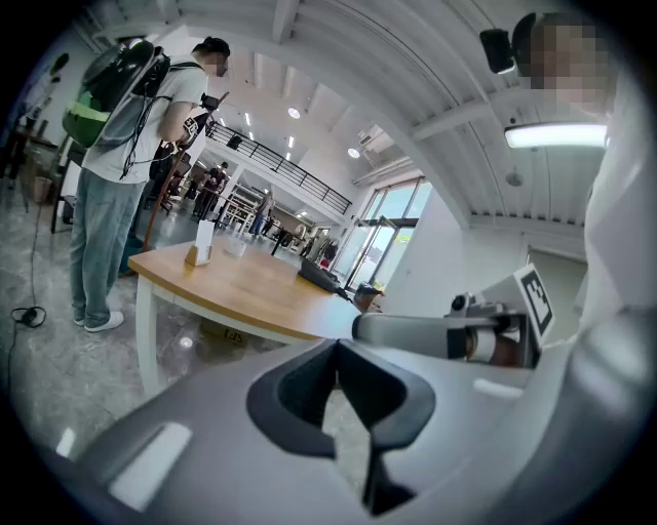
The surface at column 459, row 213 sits 216 cm from the camera.
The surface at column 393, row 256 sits 420 cm from the camera.
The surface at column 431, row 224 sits 310 cm from the camera.
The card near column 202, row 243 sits 44 cm from the camera.
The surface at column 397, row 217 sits 454 cm from the camera.
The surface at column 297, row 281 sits 93 cm from the camera.
